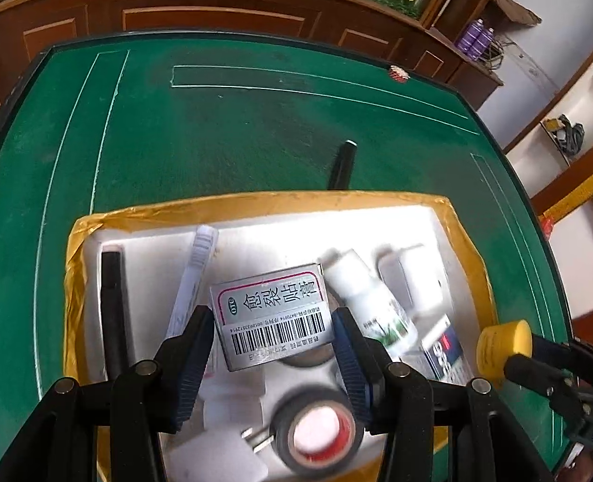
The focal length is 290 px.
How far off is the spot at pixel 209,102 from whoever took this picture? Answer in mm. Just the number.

265

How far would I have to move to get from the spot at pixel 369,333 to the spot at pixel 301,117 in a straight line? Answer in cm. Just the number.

23.4

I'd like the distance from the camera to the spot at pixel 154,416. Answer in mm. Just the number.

58

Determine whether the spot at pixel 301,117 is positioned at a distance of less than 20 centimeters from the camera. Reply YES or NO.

NO

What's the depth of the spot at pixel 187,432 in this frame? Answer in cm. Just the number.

12.7

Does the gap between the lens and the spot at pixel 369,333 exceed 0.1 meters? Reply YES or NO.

YES

